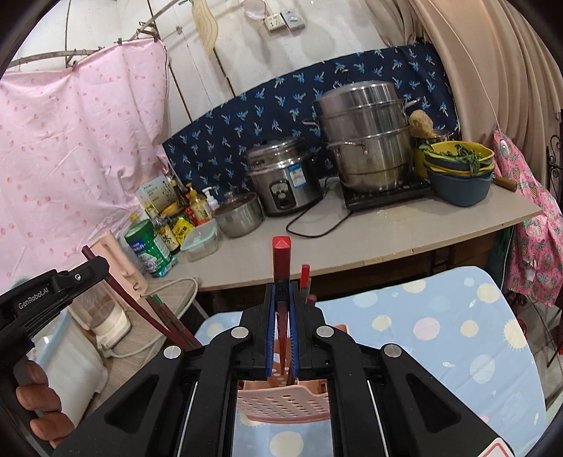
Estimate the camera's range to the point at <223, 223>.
Roughly 0.774 metres from the viewpoint.
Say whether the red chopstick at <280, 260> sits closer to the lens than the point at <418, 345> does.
Yes.
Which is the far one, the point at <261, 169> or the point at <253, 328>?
The point at <261, 169> is the farther one.
